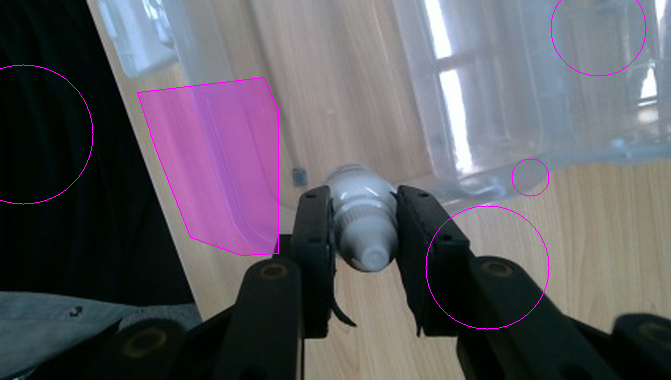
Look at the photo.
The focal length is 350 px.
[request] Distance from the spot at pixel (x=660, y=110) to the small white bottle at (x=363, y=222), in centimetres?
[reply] 36
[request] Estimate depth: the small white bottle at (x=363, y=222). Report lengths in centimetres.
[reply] 9
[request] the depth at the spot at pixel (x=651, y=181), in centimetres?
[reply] 31
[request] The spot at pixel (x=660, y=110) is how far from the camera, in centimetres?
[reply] 30
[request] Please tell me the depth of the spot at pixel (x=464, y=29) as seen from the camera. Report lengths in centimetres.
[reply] 28
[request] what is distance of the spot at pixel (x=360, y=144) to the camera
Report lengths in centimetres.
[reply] 29
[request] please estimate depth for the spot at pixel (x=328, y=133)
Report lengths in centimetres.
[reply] 28
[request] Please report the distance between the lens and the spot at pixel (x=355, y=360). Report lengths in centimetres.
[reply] 32
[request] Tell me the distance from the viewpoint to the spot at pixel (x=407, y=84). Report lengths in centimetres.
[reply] 28
